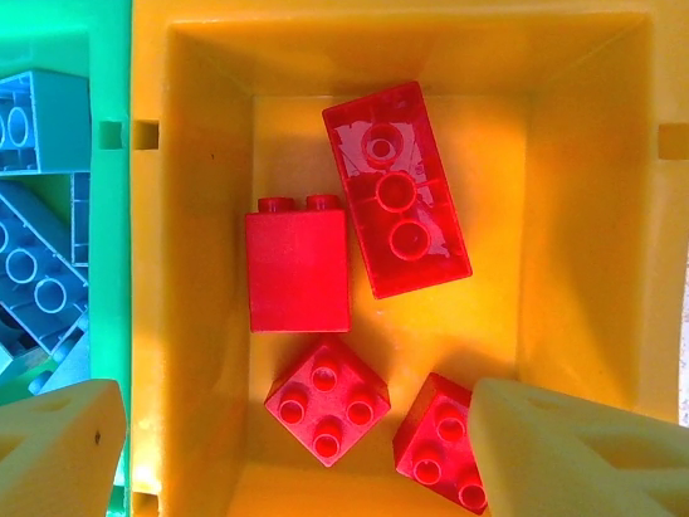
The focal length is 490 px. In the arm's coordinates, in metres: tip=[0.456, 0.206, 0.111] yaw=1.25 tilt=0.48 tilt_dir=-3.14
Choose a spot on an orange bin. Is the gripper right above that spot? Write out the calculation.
Orange bin: at (386, 27)
Going straight down, the gripper lands at: (327, 329)
Gap right in the picture ~ 0.018 m
Gap up in the picture ~ 0.078 m
Picture right, in the arm's axes = (cos(yaw), sin(yaw)) = (cos(1.25), sin(1.25)) = (0.315, 0.949)
Picture up, in the arm's axes = (-sin(yaw), cos(yaw)) = (-0.949, 0.315)
Move = gap right * picture right + gap up * picture up = 0.018 * (0.315, 0.949) + 0.078 * (-0.949, 0.315) = (-0.068, 0.042) m
New position = tip + move = (0.456, 0.206) + (-0.068, 0.042) = (0.388, 0.248) m
Distance to move = sqrt((-0.068)**2 + 0.042**2) = 0.080 m
Lined up (within 0.02 m)? 0.080 >= 0.02, so no
